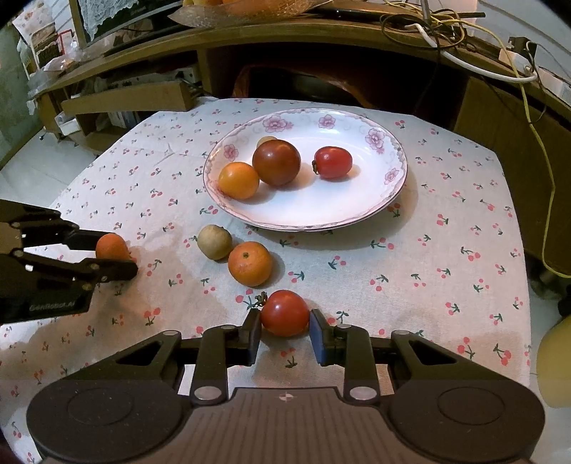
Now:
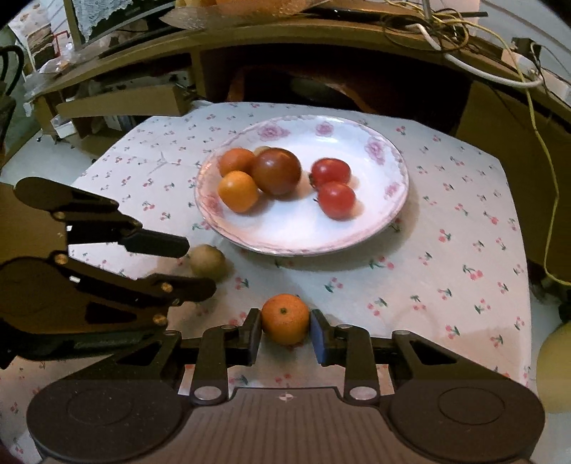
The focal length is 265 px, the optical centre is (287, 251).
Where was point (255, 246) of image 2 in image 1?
[262, 223]
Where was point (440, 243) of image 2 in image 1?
[439, 226]
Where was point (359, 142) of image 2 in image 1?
[360, 133]
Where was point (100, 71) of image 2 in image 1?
[105, 69]
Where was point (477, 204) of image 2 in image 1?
[474, 192]
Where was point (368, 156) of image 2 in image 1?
[368, 146]
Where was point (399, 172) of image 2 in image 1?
[398, 159]
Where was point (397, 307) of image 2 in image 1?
[398, 283]
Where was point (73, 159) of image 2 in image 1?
[76, 157]
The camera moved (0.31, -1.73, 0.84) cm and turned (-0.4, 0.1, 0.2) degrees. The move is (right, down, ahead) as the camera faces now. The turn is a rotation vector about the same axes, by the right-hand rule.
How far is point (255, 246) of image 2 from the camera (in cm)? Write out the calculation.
In image 1: (262, 223)
Lens distortion: small
Without the rotation = (262, 223) rotated by (0.4, -0.1, -0.2) degrees = (261, 221)
Parallax in y = 221 - 246 = -25 px
Pixels from centre = 221 - 251 = -30 px
Depth = (focal length * move down - pixels from centre * move ahead) / parallax = (265 * (-1.73) - (-30) * 0.84) / (-25) = (-458.45 - (-25.2)) / (-25) = -433.25 / (-25) = 17.3 cm
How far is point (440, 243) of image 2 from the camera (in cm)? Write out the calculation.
In image 1: (439, 226)
Lens distortion: too large to triangulate
Depth by eye: about 19.8 cm
